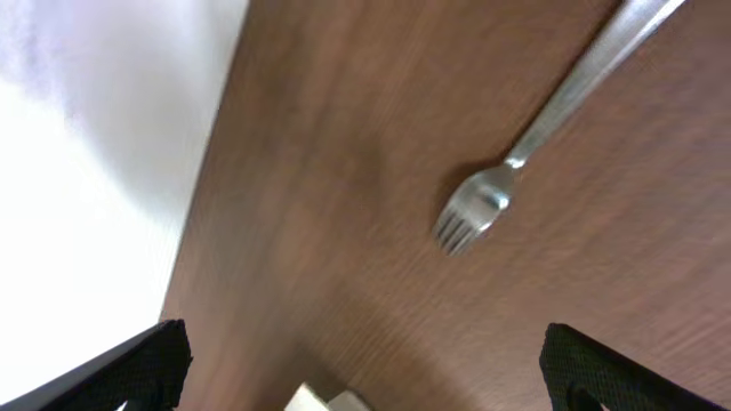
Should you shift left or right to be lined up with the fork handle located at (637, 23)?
right
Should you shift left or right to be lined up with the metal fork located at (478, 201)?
right
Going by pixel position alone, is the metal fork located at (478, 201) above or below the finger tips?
above
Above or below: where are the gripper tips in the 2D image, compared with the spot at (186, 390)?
above
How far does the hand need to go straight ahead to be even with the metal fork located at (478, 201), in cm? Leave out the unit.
12.7
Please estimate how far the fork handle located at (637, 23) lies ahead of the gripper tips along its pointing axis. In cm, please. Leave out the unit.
11.4
